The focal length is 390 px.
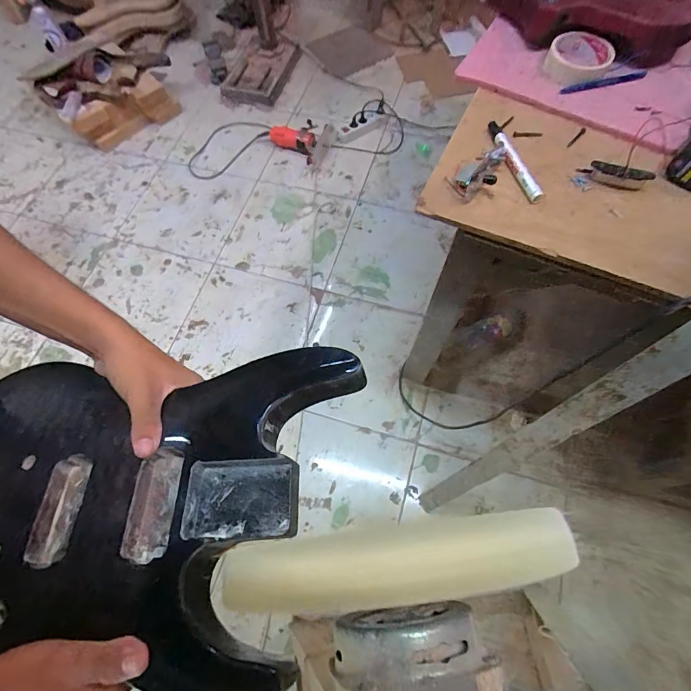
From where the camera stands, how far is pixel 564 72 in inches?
22.31

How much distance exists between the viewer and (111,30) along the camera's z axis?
1749 millimetres

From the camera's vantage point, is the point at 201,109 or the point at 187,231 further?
the point at 201,109

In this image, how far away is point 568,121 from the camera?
547 mm

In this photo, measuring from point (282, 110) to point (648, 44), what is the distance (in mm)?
1323

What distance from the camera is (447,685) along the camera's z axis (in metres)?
0.251

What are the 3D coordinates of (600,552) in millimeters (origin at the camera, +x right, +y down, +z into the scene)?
(626, 509, 954)

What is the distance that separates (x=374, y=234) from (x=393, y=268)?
142mm

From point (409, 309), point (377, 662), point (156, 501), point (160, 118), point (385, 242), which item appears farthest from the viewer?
point (160, 118)

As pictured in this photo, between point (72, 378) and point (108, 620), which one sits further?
point (72, 378)

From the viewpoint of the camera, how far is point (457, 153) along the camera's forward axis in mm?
536

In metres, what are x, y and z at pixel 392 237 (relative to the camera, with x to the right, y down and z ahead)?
(0.167, -0.380, 1.371)

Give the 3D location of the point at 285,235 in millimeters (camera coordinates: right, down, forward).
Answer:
(-209, -386, 1360)

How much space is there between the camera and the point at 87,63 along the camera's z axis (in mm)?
1393

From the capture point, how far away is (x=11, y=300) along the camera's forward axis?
34.0cm

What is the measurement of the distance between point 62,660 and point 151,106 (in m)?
1.807

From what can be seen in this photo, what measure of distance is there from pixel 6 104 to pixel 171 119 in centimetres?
71.8

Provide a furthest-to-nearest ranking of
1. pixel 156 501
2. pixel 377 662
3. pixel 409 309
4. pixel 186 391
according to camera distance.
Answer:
pixel 409 309 > pixel 186 391 > pixel 156 501 > pixel 377 662

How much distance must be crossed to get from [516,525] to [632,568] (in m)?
1.006

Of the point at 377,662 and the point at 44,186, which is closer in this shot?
the point at 377,662

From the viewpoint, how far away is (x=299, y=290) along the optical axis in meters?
1.272

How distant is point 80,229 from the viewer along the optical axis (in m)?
1.345

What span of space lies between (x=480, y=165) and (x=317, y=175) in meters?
1.070
